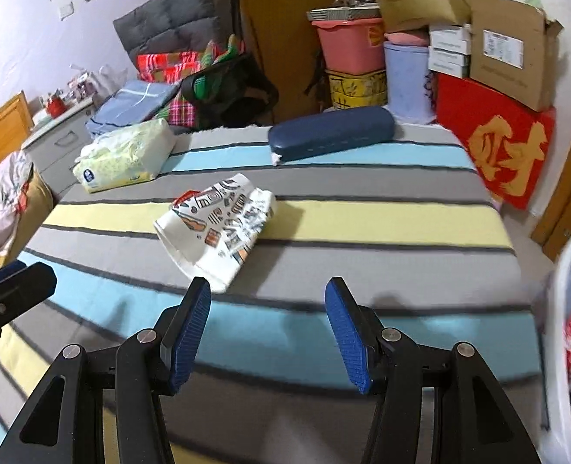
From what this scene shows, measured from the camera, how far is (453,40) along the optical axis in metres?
0.458

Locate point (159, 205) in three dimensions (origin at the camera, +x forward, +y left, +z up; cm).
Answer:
(25.8, 13.2, 2.7)

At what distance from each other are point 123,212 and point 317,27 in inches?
34.25

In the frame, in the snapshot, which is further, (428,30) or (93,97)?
(93,97)

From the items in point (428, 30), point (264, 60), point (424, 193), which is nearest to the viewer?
point (424, 193)

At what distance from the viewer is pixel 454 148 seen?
248mm

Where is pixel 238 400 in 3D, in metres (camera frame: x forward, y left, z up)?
(0.124, 0.024, -0.093)

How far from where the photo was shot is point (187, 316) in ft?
0.281

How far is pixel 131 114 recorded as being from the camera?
59.8 centimetres

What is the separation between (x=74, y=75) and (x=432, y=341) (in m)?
1.629

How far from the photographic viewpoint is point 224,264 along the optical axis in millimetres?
173

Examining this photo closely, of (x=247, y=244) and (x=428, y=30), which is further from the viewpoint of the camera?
(x=428, y=30)

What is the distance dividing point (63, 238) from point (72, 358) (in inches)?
11.32

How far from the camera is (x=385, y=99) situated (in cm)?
84.3

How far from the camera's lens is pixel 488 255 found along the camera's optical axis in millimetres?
155

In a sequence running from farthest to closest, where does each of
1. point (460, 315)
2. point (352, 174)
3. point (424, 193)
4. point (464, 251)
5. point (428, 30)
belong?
point (428, 30)
point (352, 174)
point (424, 193)
point (464, 251)
point (460, 315)

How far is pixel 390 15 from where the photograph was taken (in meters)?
0.559

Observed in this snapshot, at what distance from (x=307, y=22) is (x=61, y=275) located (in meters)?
1.005

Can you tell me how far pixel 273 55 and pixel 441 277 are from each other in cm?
88.5

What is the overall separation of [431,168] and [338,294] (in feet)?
0.644

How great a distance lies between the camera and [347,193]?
0.737ft

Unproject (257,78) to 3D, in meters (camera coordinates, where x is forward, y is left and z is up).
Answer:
(0.701, 0.077, 0.457)
